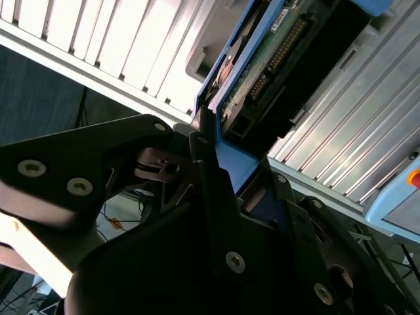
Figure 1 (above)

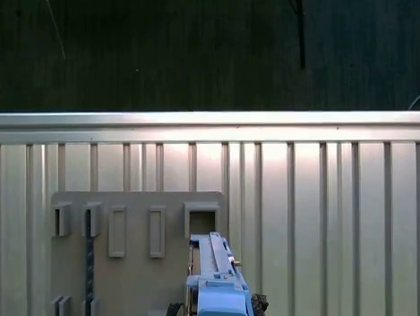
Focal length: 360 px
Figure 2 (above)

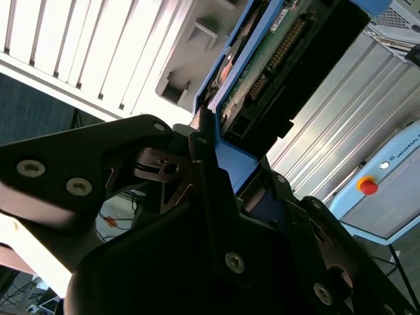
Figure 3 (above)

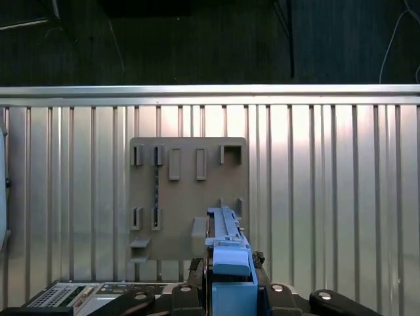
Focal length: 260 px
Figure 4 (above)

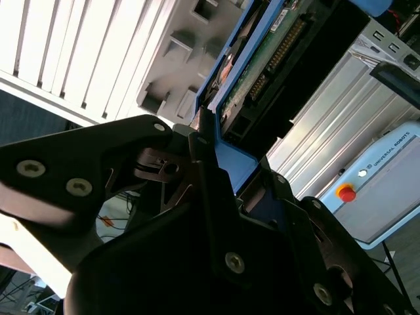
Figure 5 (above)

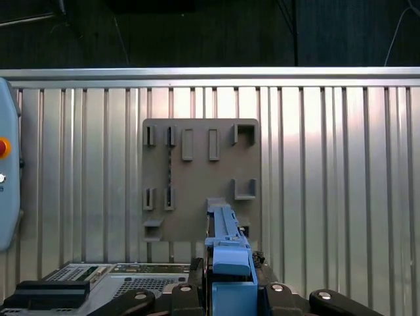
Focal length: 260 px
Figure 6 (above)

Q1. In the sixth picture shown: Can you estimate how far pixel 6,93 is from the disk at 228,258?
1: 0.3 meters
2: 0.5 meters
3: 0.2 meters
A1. 2

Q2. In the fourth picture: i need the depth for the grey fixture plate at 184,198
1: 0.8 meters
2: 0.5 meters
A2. 2

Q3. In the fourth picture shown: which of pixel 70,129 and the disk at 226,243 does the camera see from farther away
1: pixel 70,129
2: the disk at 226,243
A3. 1

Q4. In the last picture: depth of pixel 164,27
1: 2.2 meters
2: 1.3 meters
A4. 2

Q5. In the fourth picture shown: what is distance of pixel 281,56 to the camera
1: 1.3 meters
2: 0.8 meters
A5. 1

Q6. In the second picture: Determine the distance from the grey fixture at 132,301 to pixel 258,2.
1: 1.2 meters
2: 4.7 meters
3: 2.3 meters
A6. 1

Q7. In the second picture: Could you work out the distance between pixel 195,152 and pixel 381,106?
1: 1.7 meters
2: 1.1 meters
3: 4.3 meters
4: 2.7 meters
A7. 2

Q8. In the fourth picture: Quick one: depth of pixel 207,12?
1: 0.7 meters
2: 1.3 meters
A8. 2

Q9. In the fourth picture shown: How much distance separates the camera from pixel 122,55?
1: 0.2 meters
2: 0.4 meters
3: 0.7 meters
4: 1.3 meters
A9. 4

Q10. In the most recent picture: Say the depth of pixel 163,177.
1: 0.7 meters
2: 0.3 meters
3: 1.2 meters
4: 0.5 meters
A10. 4

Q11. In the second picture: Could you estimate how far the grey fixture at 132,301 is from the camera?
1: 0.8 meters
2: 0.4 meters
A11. 2

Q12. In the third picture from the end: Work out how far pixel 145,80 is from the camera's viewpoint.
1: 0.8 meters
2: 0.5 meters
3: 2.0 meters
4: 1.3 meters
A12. 4

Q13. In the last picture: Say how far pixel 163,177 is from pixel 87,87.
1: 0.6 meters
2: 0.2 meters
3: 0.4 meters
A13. 2

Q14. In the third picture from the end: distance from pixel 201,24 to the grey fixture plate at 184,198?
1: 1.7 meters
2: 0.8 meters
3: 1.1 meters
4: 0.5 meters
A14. 3

